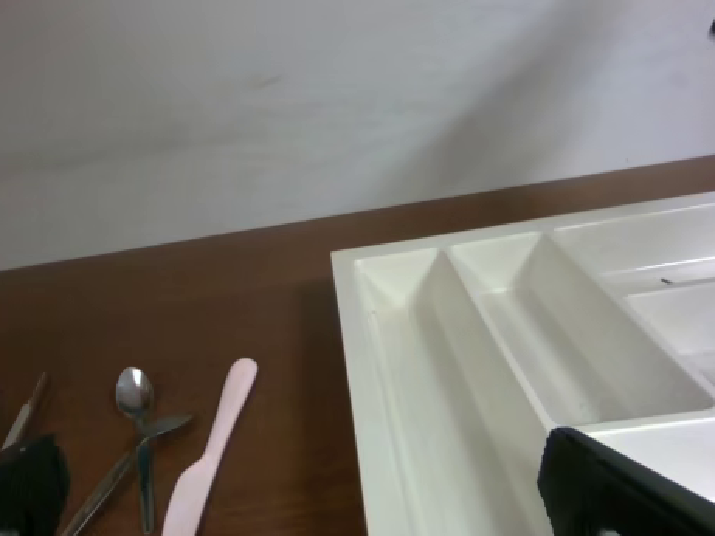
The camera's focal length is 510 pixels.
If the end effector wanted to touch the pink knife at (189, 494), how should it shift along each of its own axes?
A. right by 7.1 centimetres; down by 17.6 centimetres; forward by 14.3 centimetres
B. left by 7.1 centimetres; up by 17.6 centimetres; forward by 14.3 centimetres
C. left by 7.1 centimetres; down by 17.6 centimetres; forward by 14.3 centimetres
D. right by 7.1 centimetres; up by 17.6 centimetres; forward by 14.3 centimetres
C.
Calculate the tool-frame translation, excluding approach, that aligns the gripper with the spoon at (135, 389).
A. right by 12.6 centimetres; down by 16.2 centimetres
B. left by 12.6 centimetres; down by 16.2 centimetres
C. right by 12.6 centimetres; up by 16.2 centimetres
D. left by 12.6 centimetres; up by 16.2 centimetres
B.
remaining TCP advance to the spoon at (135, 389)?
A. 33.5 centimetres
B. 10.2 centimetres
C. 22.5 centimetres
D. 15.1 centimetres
C.
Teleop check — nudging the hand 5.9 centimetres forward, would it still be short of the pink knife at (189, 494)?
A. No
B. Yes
B.
